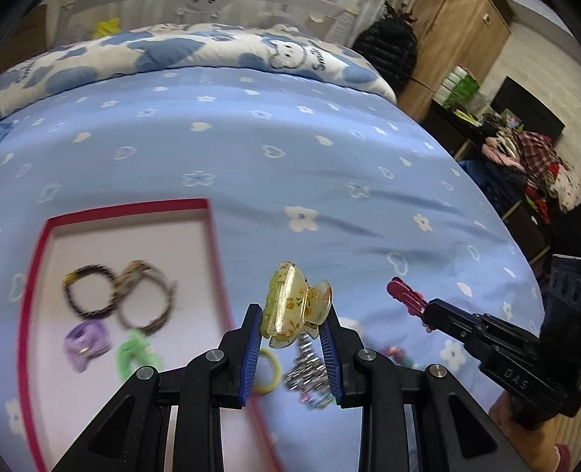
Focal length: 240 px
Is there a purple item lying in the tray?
Yes, there is a purple item in the tray.
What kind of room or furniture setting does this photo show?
It shows a bedroom setting, with a bed in view.
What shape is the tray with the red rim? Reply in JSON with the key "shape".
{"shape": "rectangular"}
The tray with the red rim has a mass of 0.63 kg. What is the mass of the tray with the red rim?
0.63 kg
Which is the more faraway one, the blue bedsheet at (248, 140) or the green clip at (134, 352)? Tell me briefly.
The farther one is the blue bedsheet.
